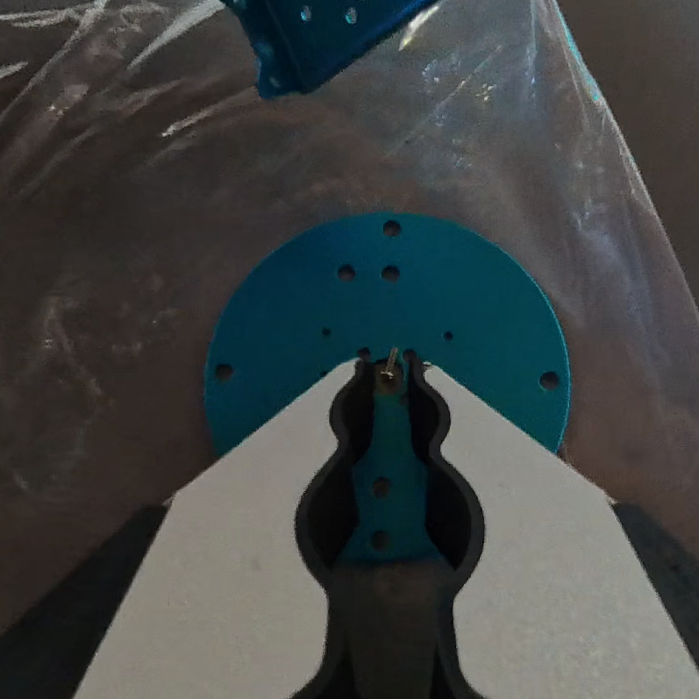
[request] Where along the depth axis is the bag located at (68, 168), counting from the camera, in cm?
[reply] approximately 18.4 centimetres
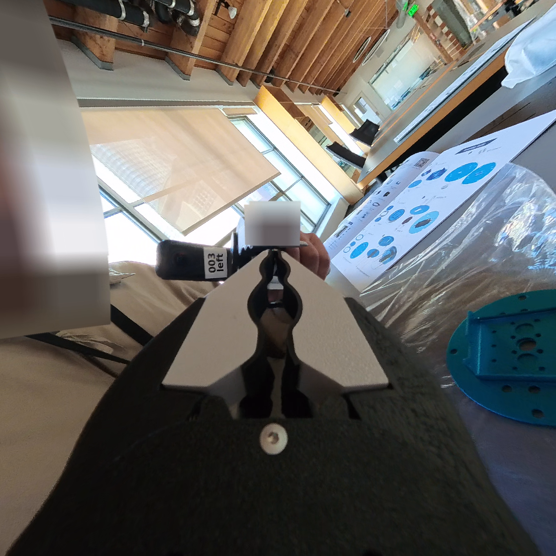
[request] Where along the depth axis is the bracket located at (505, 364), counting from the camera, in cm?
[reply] approximately 12.4 centimetres
